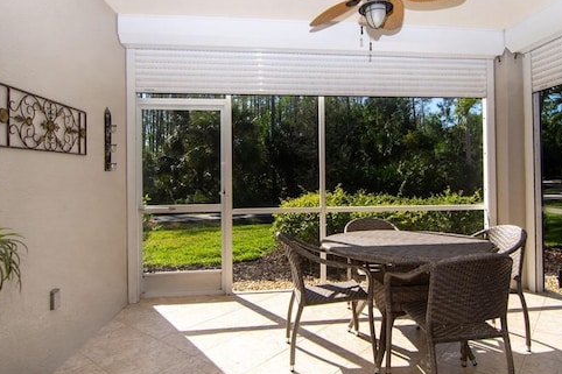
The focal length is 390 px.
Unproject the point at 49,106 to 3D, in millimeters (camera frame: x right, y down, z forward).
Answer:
(-1454, -513, 2526)

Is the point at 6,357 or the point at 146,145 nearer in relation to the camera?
the point at 6,357

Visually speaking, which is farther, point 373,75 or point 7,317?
point 373,75

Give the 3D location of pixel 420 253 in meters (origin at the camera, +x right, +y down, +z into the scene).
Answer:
(0.87, 0.41, 2.37)

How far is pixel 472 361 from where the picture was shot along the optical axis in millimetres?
2480

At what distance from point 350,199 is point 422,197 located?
0.81m

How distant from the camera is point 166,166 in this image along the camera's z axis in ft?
13.1

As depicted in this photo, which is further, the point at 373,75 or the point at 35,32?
the point at 373,75

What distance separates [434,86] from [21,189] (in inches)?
146

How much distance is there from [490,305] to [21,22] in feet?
9.86

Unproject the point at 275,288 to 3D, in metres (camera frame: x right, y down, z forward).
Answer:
(-0.05, 1.08, 4.21)

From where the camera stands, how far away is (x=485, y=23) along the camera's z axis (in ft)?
12.0

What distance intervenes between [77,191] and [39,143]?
54 cm

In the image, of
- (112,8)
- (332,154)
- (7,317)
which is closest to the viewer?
(7,317)

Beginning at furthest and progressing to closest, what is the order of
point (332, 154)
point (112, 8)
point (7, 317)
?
point (332, 154), point (112, 8), point (7, 317)

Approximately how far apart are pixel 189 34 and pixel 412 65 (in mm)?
2287

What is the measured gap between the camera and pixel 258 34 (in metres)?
3.71

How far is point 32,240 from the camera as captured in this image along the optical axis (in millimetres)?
2361

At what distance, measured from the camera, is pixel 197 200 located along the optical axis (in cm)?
400

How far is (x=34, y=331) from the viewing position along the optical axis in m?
2.42

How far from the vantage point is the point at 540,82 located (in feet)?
11.8

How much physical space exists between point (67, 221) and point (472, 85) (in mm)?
3977

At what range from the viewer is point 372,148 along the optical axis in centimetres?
417
